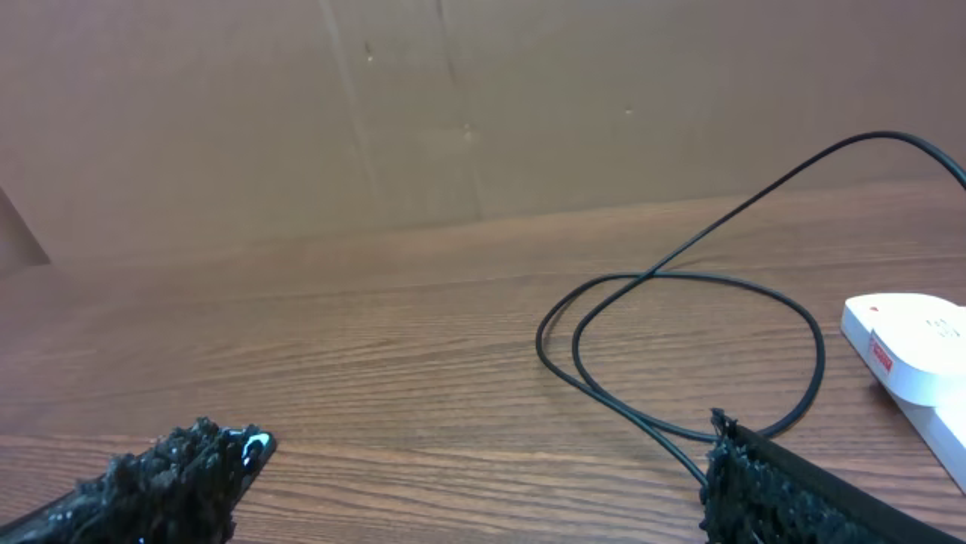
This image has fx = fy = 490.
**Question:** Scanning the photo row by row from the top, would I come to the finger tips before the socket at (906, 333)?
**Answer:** no

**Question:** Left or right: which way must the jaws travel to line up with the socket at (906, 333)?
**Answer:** right

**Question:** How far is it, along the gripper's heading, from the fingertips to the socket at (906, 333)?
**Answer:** 157 mm

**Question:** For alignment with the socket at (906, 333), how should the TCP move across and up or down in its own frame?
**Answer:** 233 mm to the right and 71 mm down

